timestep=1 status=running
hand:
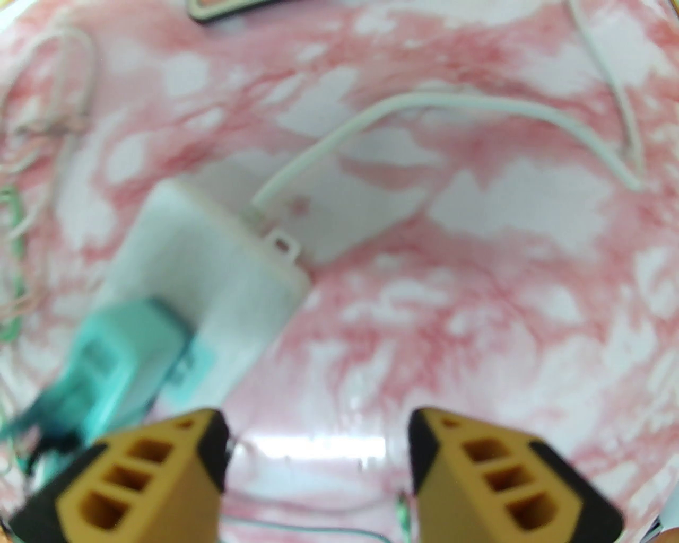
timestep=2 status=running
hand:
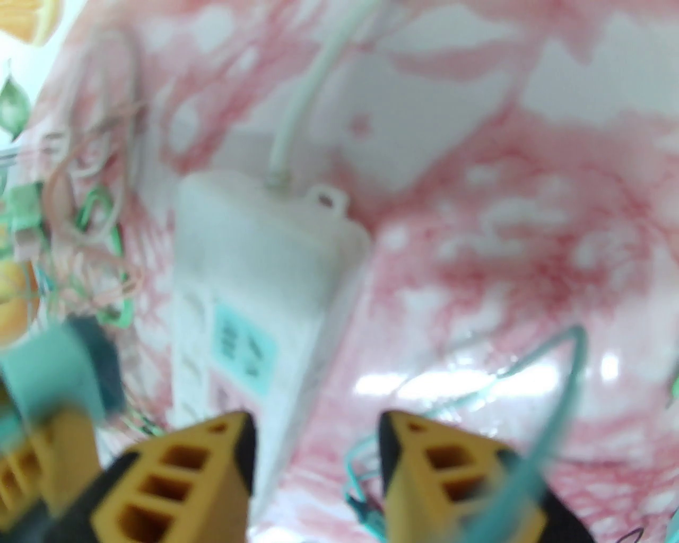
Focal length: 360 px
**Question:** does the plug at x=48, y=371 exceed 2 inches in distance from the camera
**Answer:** yep

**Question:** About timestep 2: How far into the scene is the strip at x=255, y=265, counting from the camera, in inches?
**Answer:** around 4.9 inches

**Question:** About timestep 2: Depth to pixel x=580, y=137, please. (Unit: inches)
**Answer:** around 3.2 inches

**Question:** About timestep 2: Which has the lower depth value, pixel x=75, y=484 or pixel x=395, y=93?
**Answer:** pixel x=75, y=484

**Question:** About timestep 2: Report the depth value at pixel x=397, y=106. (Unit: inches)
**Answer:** around 4.4 inches

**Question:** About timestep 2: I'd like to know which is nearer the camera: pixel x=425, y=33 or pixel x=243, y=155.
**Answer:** pixel x=425, y=33

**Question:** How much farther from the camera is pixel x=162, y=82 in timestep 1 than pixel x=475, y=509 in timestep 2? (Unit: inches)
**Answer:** 4.7 inches

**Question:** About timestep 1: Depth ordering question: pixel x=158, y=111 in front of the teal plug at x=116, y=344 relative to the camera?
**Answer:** nope

